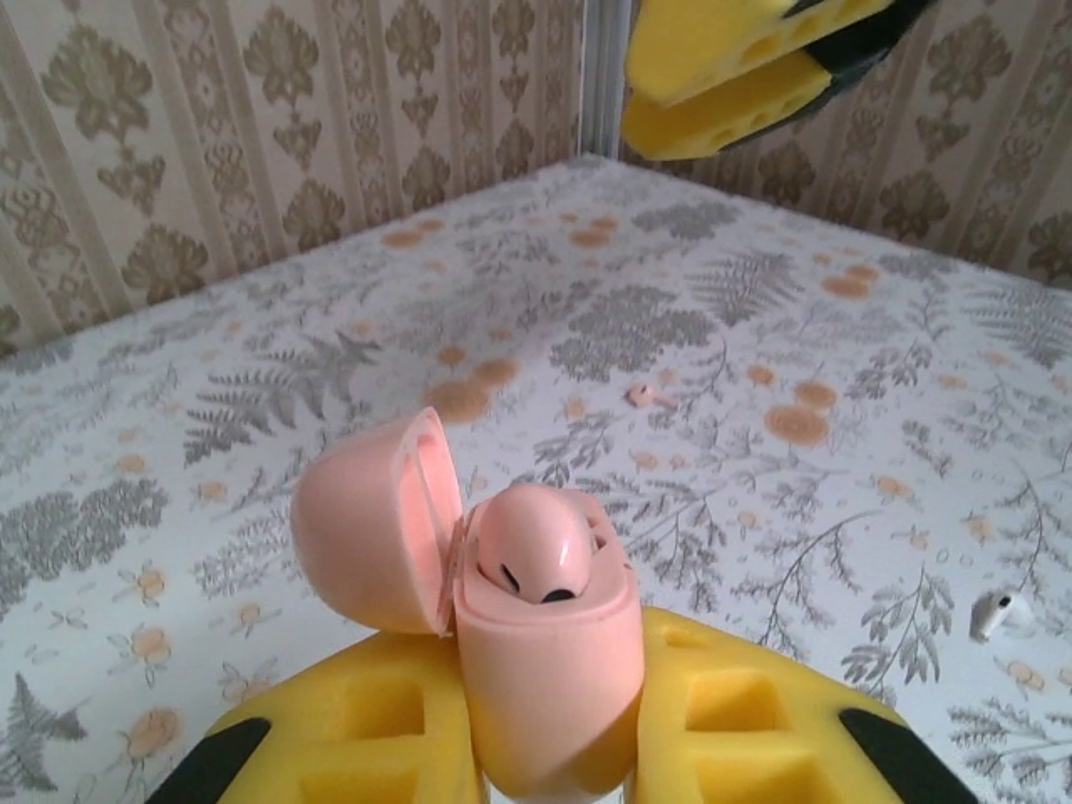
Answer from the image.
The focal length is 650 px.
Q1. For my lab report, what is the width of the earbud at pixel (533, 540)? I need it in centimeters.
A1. 1.3 cm

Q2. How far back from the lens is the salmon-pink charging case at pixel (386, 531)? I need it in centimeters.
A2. 6.3 cm

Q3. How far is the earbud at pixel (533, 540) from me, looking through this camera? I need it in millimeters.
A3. 67 mm

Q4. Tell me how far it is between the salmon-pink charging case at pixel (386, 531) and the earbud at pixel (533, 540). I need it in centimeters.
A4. 1.5 cm

